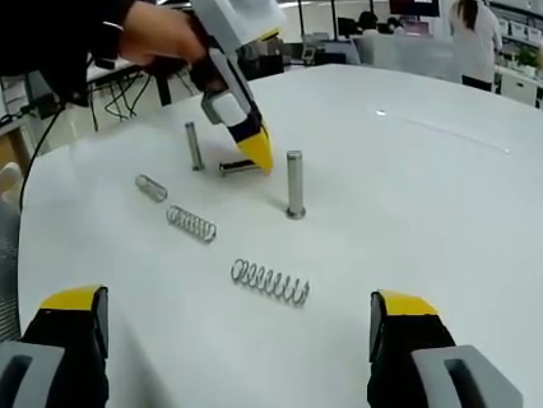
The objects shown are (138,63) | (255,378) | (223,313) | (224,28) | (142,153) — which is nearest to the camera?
(255,378)

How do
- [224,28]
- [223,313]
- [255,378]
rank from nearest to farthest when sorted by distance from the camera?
[255,378] → [223,313] → [224,28]

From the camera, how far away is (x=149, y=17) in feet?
0.539

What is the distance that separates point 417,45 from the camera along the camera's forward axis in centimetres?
105.6

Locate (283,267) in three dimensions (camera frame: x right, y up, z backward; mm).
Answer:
(9, -45, -188)

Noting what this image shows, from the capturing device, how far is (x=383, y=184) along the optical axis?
0.266 meters

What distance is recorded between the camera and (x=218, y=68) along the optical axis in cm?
19.7

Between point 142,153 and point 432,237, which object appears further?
point 142,153

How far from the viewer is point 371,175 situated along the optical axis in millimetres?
281

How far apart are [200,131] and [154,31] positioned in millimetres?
269

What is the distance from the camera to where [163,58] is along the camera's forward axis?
0.209m

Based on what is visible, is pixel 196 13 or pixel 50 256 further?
pixel 50 256

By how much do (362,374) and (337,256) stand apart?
0.297ft

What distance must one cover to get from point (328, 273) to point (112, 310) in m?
0.152

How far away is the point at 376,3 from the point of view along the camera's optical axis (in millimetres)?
3966

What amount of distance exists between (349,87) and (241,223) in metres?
0.587

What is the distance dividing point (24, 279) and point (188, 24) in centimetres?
27.6

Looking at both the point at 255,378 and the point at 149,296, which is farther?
the point at 149,296

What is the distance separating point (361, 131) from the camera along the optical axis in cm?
38.8

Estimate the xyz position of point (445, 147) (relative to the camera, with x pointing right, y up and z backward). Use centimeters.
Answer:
(25.6, 7.3, -32.8)

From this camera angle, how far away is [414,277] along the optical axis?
0.549 ft

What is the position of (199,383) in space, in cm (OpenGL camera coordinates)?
(-3.4, -9.8, -11.9)

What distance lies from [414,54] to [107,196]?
143.8cm
